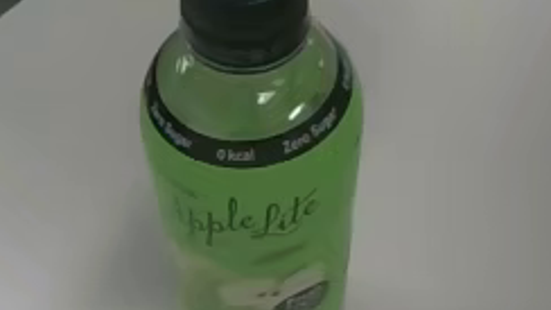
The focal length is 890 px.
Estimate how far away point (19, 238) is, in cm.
39.7
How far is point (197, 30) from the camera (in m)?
0.208
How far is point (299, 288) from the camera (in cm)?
28.5
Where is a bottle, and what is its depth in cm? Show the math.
Position in the image: (251, 132)
Endpoints: (147, 152), (357, 152)
Apparent size = 357 − 147 = 210 px
Actual size ≈ 5.7 cm
Depth = focal length × actual size / apparent size = 890 × 5.7 / 210 = 24.2 cm
